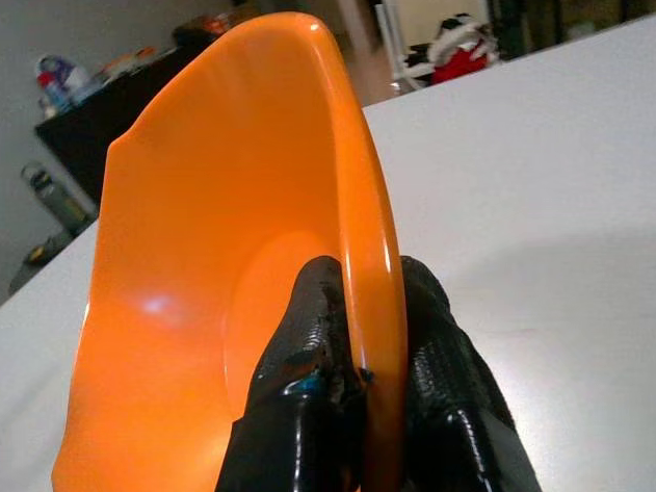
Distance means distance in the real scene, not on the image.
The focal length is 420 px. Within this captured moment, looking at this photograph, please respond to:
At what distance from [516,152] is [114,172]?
1.108 ft

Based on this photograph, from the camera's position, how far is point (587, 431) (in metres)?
0.191

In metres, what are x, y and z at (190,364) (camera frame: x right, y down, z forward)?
(-0.064, 0.055, 0.196)

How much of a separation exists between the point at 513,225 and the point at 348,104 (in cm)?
26.8

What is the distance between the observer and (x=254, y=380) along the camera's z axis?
0.205 feet

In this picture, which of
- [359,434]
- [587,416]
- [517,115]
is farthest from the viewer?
[517,115]

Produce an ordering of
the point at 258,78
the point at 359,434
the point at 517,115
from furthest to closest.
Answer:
the point at 517,115, the point at 258,78, the point at 359,434

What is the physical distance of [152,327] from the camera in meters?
0.203

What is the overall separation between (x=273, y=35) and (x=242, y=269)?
11.1cm

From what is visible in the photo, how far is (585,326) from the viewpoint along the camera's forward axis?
0.745ft

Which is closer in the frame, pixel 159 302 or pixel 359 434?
pixel 359 434

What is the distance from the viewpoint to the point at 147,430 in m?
0.188

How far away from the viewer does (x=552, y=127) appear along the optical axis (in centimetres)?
39.4

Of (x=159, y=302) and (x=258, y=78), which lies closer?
(x=258, y=78)

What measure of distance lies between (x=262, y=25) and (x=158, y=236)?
0.408 ft

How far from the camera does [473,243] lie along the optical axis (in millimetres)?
311

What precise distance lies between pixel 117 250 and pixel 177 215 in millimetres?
34

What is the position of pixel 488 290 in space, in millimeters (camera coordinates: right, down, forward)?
(103, 29, 272)

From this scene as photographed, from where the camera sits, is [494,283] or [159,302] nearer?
[159,302]

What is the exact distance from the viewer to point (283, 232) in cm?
17.3

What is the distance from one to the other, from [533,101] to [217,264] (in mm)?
408

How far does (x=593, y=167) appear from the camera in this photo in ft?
1.063

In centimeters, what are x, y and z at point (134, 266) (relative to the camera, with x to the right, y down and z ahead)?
(-9.4, 1.0, 20.3)
